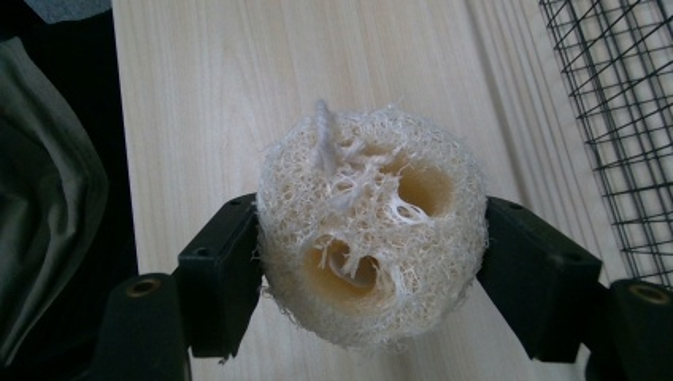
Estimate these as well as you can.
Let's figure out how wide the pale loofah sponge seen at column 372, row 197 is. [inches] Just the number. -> 2.0
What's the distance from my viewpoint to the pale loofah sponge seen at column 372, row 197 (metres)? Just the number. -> 0.073
